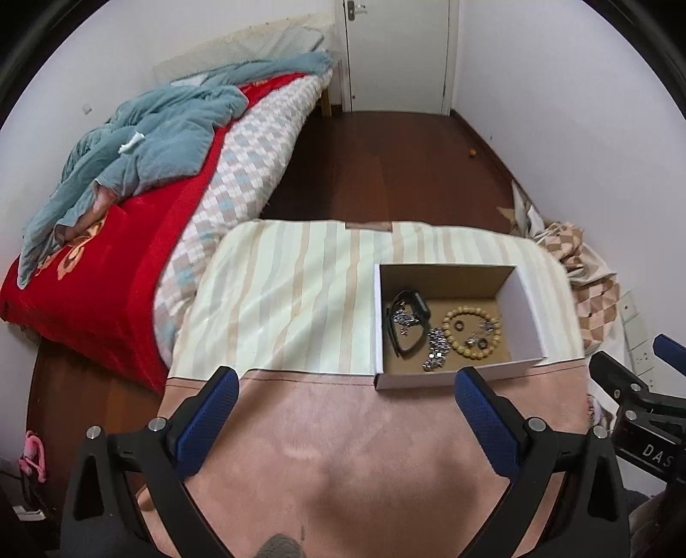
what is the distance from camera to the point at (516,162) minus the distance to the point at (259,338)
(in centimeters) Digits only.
77.2
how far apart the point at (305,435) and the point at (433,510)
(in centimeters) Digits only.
16.4
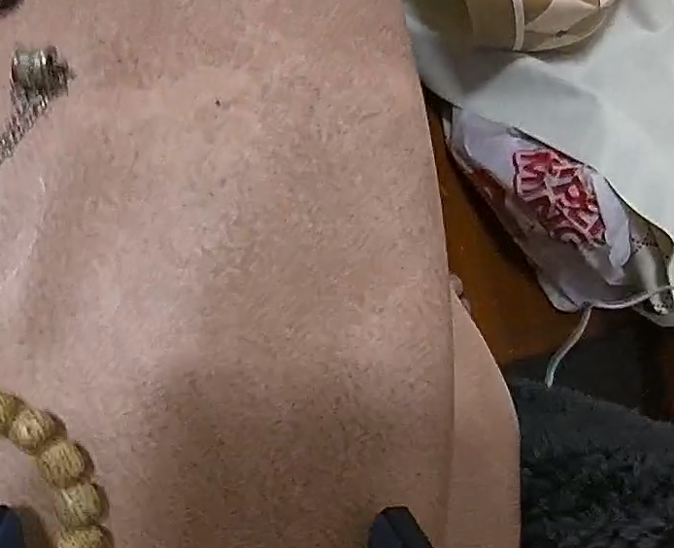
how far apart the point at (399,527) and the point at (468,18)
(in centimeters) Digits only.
47.9
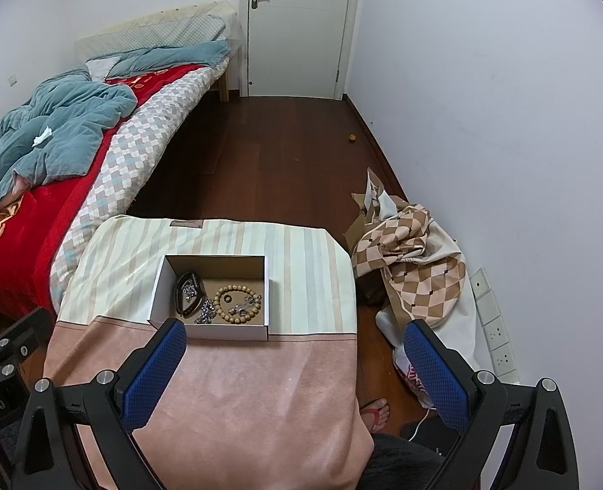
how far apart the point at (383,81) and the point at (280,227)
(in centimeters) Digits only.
136.5
